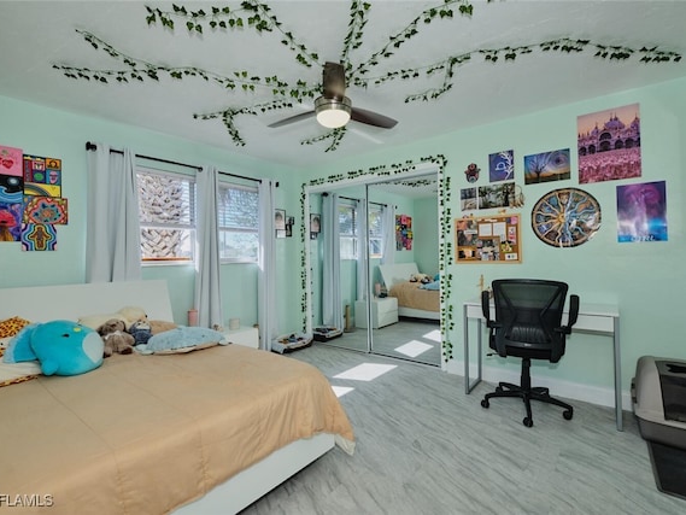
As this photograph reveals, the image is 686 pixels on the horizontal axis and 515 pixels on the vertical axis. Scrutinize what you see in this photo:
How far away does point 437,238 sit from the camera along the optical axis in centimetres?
384

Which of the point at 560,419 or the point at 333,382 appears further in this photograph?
the point at 333,382

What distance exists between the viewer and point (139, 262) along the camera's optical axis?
11.0ft

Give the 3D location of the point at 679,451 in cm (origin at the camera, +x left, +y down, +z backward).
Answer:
(-217, 125, -205)

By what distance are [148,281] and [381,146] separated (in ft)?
9.62

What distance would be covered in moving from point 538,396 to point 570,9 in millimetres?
2684

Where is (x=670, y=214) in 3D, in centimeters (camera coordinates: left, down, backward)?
(-257, -34, -249)

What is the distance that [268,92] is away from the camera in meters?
2.68

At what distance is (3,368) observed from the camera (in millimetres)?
1956

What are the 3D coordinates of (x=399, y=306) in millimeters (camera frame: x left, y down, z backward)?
(-898, 772, -5144)

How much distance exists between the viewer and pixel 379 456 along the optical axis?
2.14 m

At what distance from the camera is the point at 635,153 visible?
2.60 meters

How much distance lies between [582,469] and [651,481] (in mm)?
329

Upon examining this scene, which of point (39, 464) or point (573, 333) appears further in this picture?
point (573, 333)

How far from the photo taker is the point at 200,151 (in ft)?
12.9

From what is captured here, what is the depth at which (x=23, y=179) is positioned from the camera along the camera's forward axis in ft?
9.26

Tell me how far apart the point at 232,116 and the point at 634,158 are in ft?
11.5

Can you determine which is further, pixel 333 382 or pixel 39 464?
pixel 333 382

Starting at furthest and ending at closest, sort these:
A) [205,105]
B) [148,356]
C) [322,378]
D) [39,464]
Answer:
1. [205,105]
2. [148,356]
3. [322,378]
4. [39,464]

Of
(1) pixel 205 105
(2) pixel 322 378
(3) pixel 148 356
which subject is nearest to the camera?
(2) pixel 322 378

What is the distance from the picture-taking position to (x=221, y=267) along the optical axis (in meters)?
4.17

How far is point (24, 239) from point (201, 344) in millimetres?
1777

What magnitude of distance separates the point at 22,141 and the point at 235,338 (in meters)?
2.52
